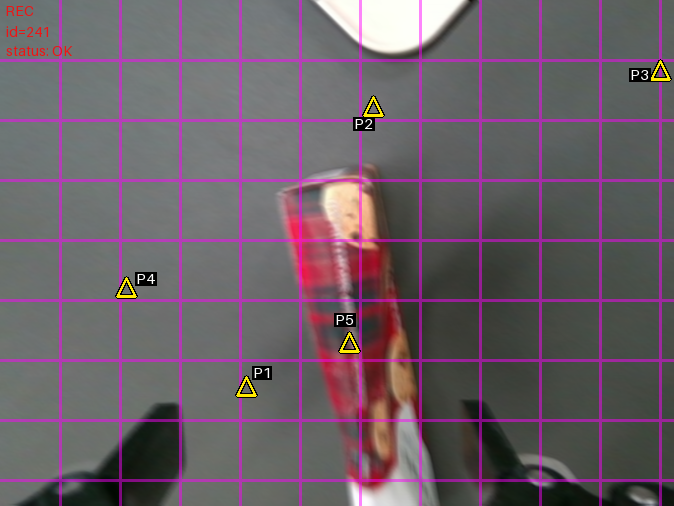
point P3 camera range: 27.4 cm.
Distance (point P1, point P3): 32.4 cm.
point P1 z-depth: 32.5 cm.
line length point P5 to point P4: 17.1 cm.
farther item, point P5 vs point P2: Point P2.
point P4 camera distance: 31.4 cm.
